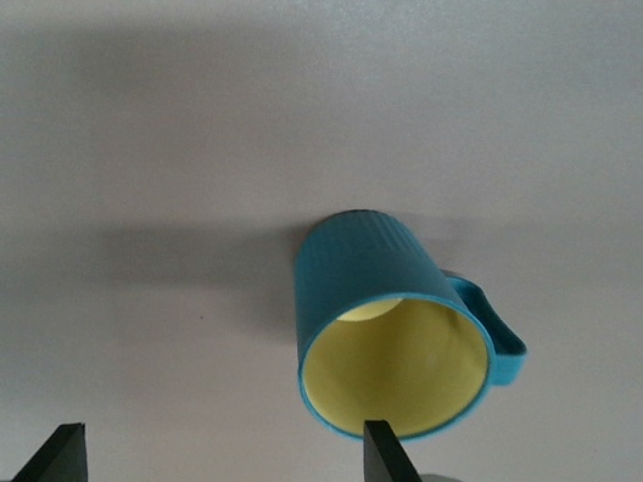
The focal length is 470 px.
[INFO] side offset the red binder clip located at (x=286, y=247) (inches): not in the image
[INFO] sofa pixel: not in view
